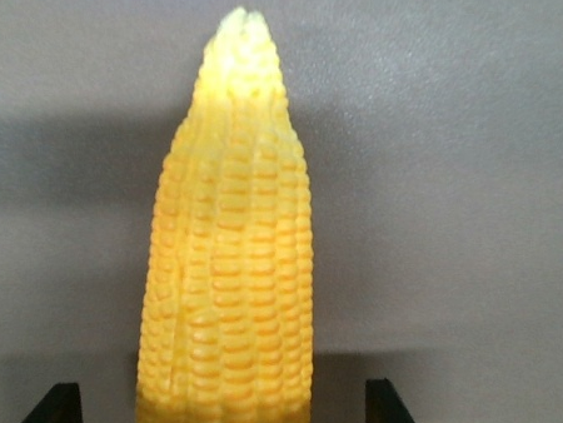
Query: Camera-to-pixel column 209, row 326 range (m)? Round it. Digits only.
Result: 0.12
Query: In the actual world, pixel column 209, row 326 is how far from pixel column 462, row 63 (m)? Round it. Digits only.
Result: 0.10
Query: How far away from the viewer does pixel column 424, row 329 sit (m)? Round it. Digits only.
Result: 0.16
